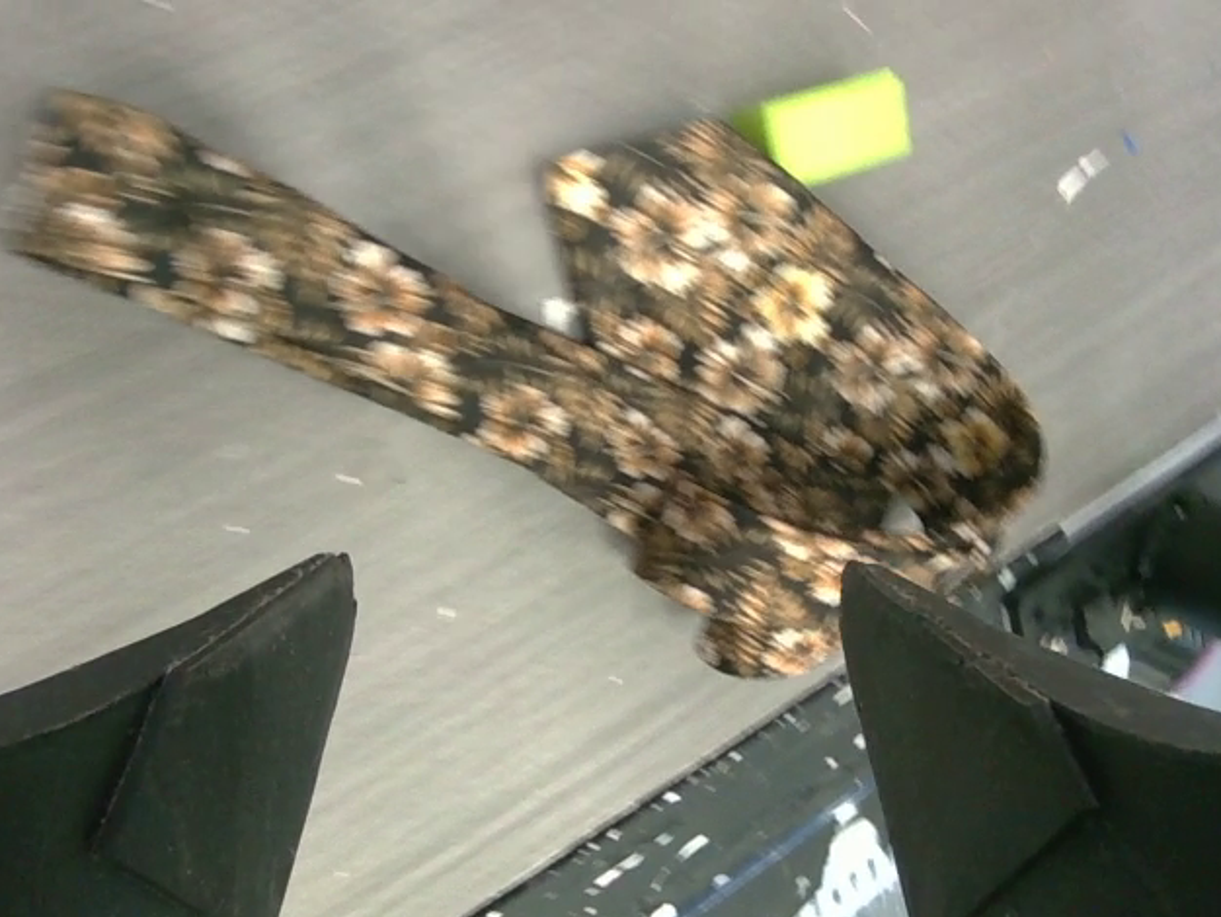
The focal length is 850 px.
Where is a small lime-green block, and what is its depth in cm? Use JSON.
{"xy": [829, 131], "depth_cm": 25.9}
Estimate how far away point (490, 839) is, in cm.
31.0
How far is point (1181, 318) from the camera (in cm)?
38.9
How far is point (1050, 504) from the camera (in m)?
0.39
